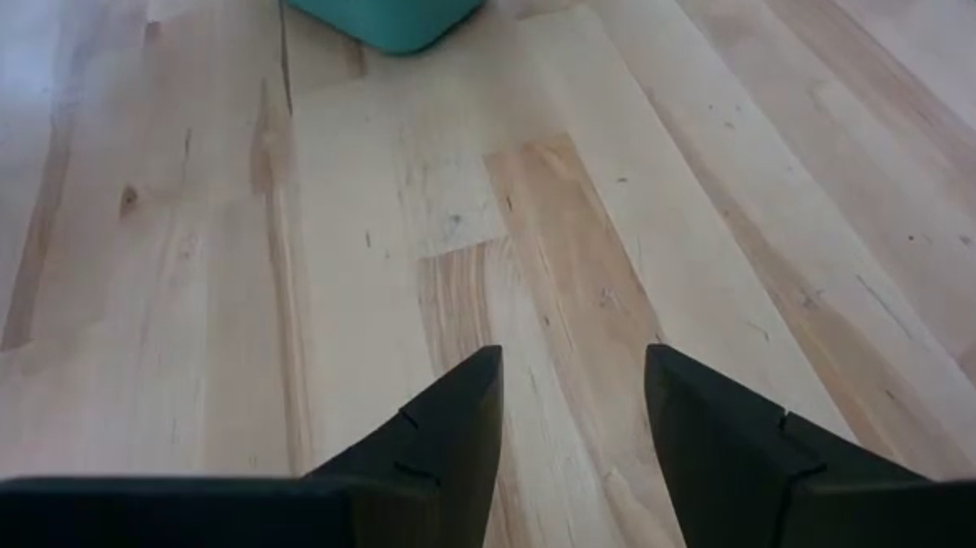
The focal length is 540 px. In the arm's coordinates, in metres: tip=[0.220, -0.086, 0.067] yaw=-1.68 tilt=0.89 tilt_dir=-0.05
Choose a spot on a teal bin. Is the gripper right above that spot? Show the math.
Teal bin: at (393, 7)
Going straight down, the gripper lands at: (579, 453)
Offset right in the picture: about -0.081 m
Offset up in the picture: about 0.208 m
Picture right, in the arm's axes = (cos(yaw), sin(yaw)) = (cos(-1.68), sin(-1.68)) = (-0.109, -0.994)
Picture up, in the arm's axes = (-sin(yaw), cos(yaw)) = (0.994, -0.109)
Move = offset right * picture right + offset up * picture up = -0.081 * (-0.109, -0.994) + 0.208 * (0.994, -0.109) = (0.216, 0.058) m
Goal = tip + move = (0.220, -0.086) + (0.216, 0.058) = (0.436, -0.028) m
Length of the move = sqrt(0.216^2 + 0.058^2) = 0.224 m
Lined up (within 0.02 m)? 0.224 >= 0.02, so no
